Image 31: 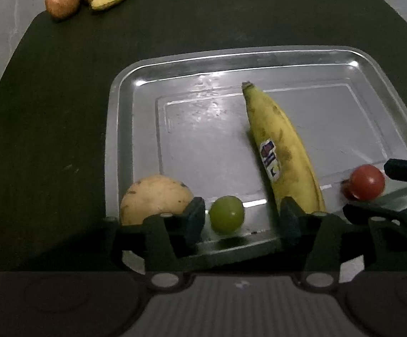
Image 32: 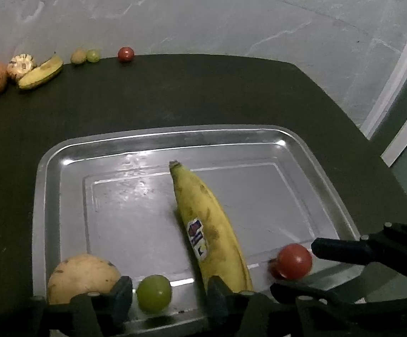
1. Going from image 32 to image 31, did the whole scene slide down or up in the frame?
up
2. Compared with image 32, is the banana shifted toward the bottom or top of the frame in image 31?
top
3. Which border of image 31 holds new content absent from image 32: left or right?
left
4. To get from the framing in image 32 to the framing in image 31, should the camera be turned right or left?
left
